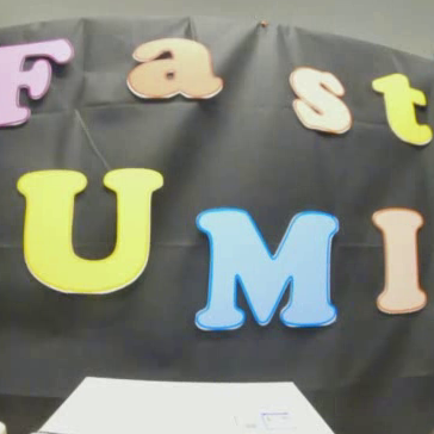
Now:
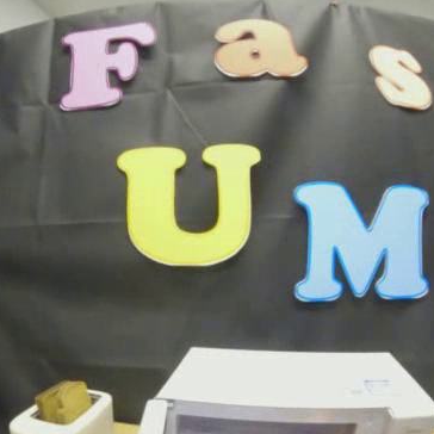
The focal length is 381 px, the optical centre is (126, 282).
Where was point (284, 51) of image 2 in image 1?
[200, 72]
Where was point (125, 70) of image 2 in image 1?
[37, 89]
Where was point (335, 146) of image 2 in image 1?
[244, 170]
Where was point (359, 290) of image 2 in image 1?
[263, 318]
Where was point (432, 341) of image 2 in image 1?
[341, 368]
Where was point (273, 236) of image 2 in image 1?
[174, 263]
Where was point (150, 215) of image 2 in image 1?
[47, 240]
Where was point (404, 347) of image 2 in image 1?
[310, 375]
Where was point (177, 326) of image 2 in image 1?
[72, 353]
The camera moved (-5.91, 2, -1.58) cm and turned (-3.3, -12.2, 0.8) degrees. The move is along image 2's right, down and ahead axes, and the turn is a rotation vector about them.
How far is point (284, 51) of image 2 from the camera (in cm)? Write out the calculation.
Match in image 1: (200, 72)
Lens distortion: too large to triangulate
Depth by eye ≈ 80.9 cm
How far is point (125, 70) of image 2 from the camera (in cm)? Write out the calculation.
Match in image 1: (37, 89)
Lens distortion: too large to triangulate
Depth by eye ≈ 92.7 cm
